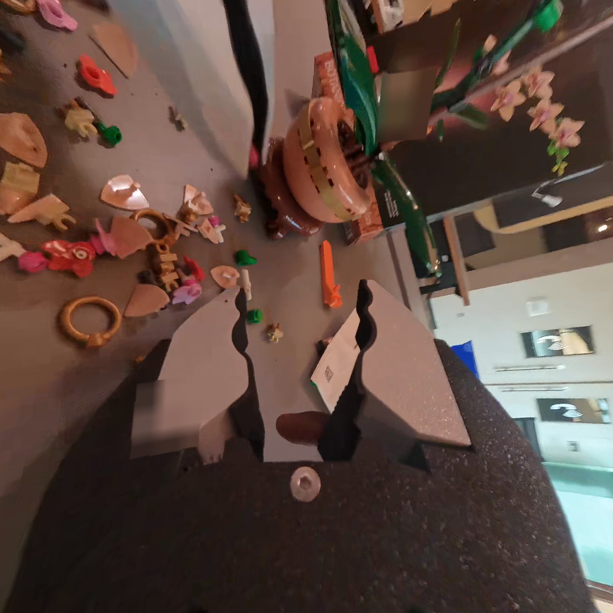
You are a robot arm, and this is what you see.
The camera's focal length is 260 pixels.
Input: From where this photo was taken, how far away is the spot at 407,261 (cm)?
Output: Roughly 62cm from the viewpoint.
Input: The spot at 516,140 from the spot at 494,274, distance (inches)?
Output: About 194in.
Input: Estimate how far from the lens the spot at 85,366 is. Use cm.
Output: It's about 10cm away.
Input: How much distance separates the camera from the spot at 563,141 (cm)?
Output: The camera is 26cm from the spot at 563,141.
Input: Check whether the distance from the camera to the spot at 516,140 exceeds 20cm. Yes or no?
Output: Yes
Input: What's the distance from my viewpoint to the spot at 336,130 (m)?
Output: I'd estimate 0.16m.
